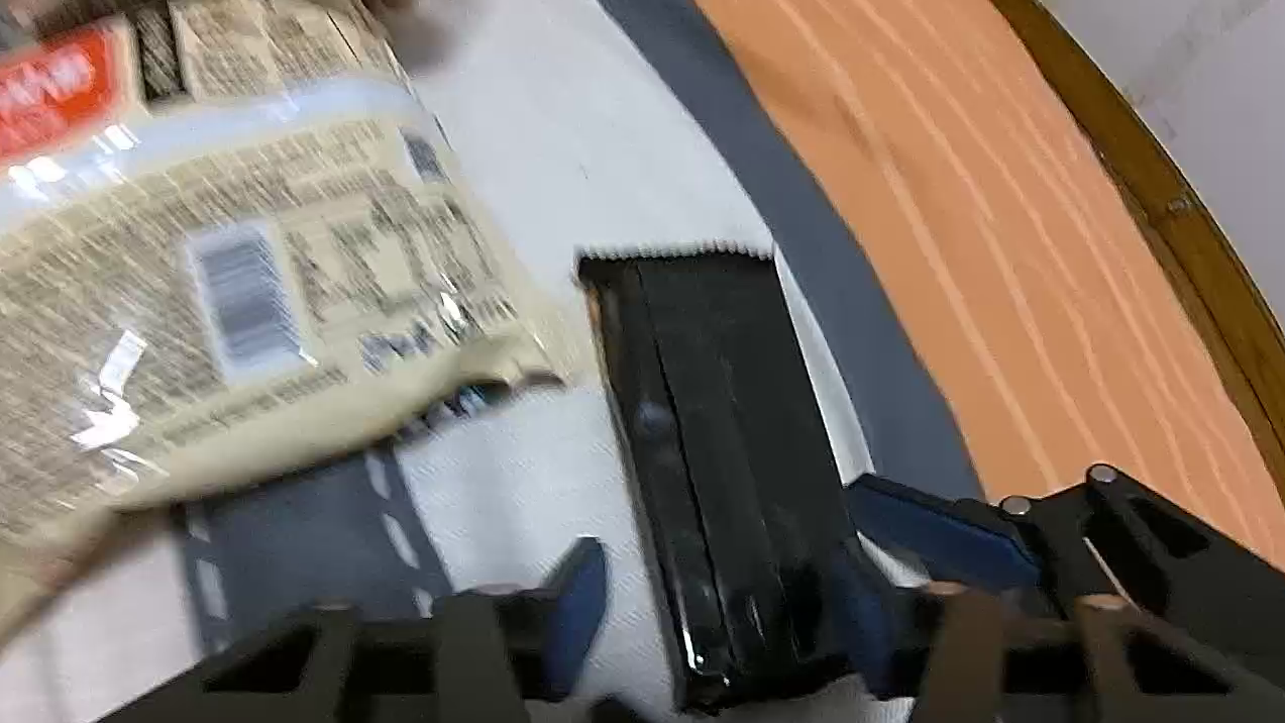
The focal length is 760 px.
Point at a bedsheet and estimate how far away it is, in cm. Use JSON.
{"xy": [986, 159], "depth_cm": 29.4}
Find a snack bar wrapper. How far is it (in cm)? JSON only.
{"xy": [724, 462], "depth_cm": 17.4}
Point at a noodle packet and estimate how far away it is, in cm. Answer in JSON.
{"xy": [197, 282], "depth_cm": 12.6}
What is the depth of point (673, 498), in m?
0.169
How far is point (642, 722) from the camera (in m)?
0.151
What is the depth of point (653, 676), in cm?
15.7
